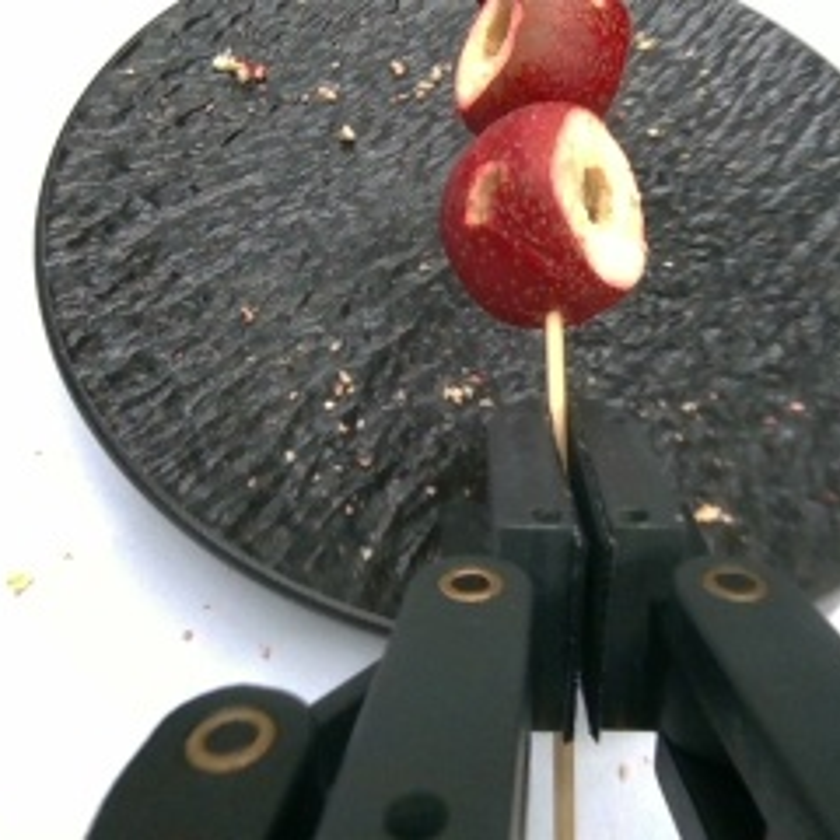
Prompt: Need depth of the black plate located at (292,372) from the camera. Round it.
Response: The black plate located at (292,372) sits about 15 centimetres away.

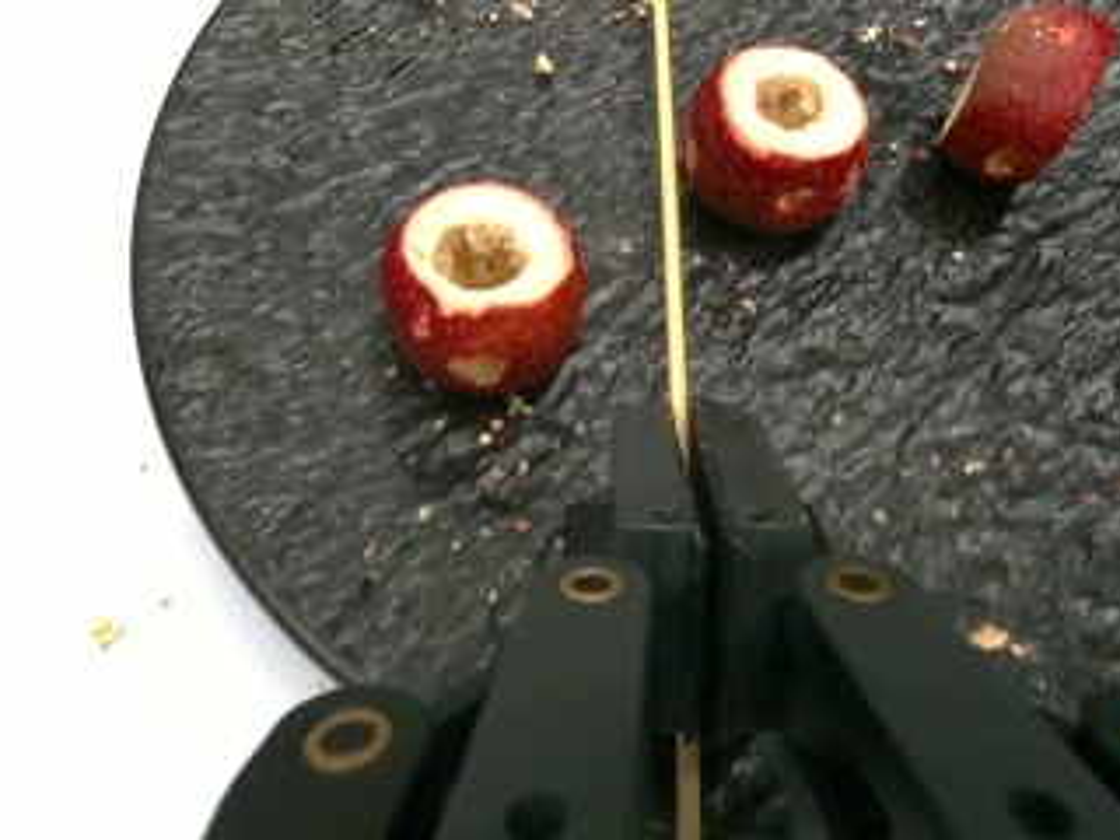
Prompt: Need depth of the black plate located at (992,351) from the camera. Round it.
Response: The black plate located at (992,351) sits about 13 centimetres away.

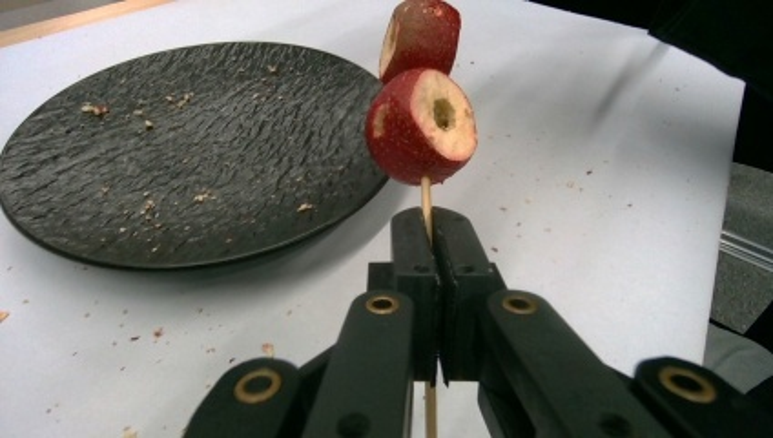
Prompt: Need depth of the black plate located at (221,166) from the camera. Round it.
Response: The black plate located at (221,166) sits about 22 centimetres away.

